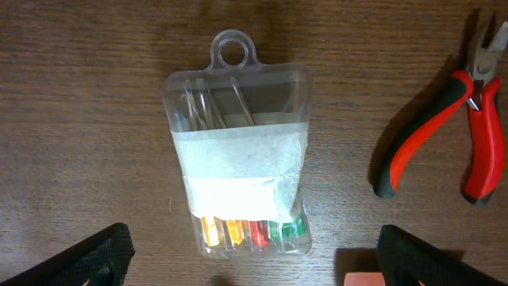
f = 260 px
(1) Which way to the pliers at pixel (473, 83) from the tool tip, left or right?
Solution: right
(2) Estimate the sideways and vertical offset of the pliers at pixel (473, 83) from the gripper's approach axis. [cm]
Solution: 12.4 right, 4.2 up
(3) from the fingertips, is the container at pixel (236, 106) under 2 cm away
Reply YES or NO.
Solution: NO
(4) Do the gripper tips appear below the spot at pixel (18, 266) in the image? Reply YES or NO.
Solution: NO
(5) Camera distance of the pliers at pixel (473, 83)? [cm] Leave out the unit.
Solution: 14.2
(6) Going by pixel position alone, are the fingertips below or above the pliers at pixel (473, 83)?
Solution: below
